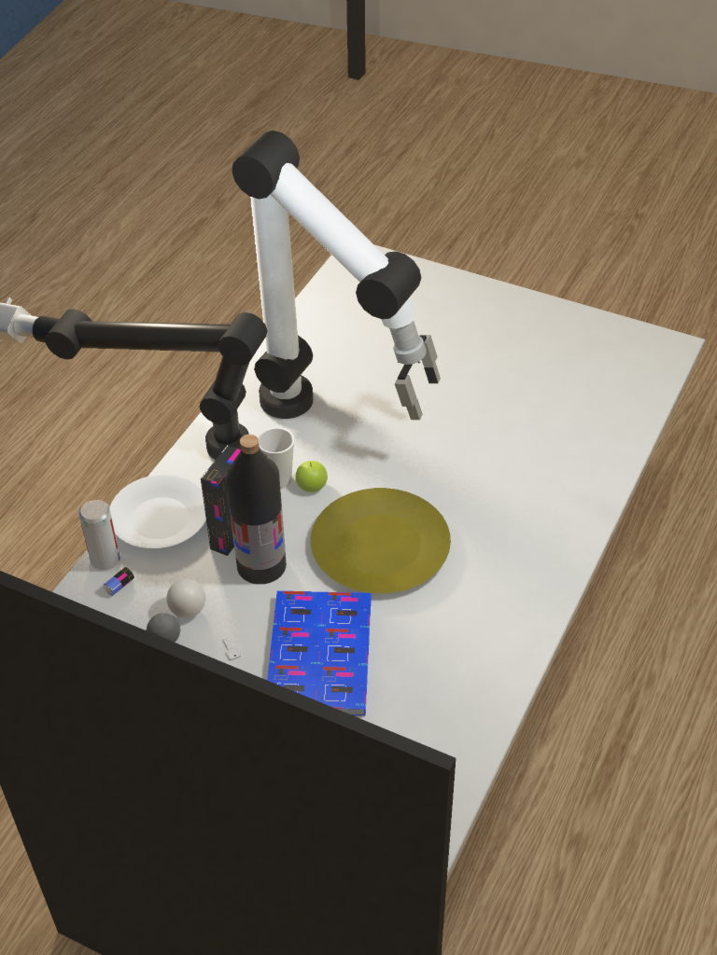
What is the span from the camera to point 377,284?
7.384ft

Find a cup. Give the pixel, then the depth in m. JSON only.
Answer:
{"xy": [279, 451], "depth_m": 2.424}

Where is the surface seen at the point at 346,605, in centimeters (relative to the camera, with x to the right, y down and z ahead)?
(-2.0, 21.9, 228.7)

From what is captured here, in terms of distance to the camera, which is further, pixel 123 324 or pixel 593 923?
pixel 593 923

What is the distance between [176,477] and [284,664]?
0.476 m

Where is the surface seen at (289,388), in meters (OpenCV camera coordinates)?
(-0.134, -0.173, 2.606)

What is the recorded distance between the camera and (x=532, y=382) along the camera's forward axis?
2.700 meters

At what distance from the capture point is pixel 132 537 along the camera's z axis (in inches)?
94.79

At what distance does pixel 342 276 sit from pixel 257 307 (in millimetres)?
1378

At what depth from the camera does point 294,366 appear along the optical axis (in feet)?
8.393

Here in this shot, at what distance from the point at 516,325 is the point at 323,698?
1.029 m

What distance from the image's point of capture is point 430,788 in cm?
172.0

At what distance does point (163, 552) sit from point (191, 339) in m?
0.385

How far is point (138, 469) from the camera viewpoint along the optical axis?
149.43 inches

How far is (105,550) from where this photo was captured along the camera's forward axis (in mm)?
2333

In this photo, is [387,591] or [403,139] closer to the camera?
[387,591]

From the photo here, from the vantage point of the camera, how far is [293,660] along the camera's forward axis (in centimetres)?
220.8

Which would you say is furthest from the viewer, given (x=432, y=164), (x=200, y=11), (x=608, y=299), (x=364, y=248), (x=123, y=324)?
(x=200, y=11)

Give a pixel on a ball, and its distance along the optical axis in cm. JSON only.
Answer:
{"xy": [186, 598], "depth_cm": 225.1}
